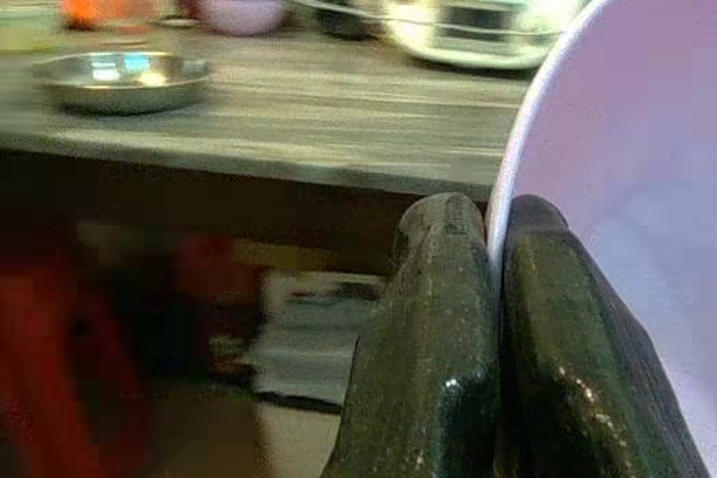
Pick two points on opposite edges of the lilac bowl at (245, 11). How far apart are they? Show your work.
Physical size ≈ 13.3 cm
Endpoints: (198, 9), (283, 14)
Apparent size = √((283 − 198)² + (14 − 9)²) = 85 px
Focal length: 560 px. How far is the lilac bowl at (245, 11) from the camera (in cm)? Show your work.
Depth = focal length × physical size / apparent size = 560 × 13.3 / 85 = 87.6 cm
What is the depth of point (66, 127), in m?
0.476
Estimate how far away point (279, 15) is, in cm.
94.7
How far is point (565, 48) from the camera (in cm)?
8.4
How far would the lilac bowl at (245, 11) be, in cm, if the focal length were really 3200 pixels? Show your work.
Depth = focal length × physical size / apparent size = 3200 × 13.3 / 85 = 500.7 cm
